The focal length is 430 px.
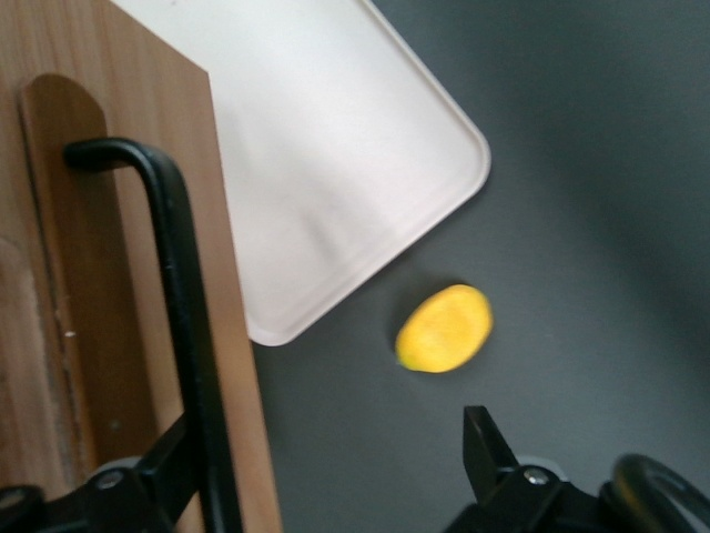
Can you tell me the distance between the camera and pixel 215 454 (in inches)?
4.77

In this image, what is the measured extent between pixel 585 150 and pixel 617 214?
5.6 centimetres

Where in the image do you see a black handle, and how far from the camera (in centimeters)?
(189, 323), 12.0 centimeters

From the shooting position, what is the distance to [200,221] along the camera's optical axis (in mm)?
199

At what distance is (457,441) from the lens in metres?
0.38

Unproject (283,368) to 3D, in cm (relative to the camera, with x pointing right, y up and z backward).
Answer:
(-7.2, -9.5, -40.2)

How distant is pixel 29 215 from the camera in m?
0.12

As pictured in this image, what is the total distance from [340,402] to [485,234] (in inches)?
7.82

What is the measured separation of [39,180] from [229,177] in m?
0.28

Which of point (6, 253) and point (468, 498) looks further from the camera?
point (468, 498)

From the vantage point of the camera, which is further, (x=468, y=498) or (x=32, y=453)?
(x=468, y=498)

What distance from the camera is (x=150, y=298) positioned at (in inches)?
6.42

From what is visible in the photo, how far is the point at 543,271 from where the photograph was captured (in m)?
0.35

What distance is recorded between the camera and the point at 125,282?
152mm

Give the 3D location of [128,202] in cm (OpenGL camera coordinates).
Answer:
(-8.7, 2.4, -15.9)

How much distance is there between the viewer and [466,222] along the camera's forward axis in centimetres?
35.5

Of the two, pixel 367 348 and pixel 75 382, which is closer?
pixel 75 382

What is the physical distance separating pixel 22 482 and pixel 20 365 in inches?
1.24
